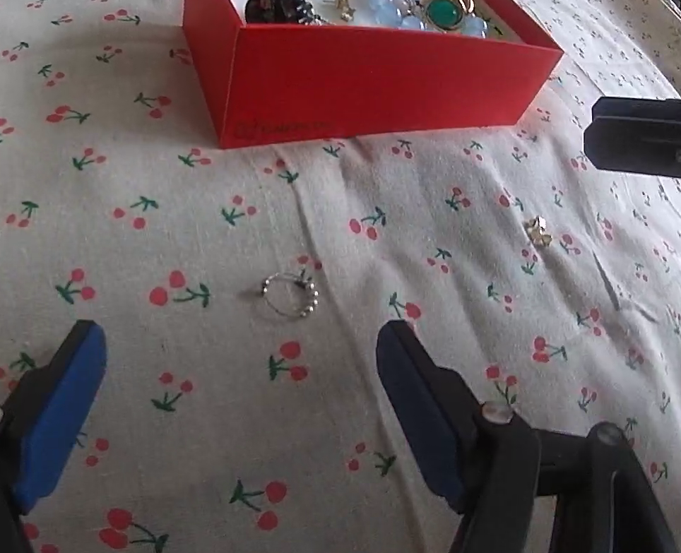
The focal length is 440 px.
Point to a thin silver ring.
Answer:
(289,296)

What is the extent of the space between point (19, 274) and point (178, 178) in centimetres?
6.5

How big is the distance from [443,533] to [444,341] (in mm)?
67

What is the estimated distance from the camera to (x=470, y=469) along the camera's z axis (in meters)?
0.075

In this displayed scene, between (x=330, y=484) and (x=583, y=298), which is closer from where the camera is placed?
(x=330, y=484)

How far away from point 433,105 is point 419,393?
0.139m

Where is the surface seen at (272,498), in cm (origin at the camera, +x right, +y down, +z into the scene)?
(-1.5, 6.2, 10.8)

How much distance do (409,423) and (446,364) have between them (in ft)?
0.172

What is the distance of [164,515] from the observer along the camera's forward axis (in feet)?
0.318

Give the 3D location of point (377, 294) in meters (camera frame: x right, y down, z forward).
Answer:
(0.013, 0.006, 0.152)

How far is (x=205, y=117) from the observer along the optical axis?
0.160 metres

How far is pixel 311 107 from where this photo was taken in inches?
6.21

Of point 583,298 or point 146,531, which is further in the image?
point 583,298

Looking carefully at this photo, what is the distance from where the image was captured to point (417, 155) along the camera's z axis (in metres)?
0.188

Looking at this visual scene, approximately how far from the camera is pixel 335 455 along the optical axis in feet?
0.392

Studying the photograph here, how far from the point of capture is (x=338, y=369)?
0.133m

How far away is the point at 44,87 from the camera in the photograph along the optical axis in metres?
0.137

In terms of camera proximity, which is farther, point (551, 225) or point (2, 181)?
point (551, 225)
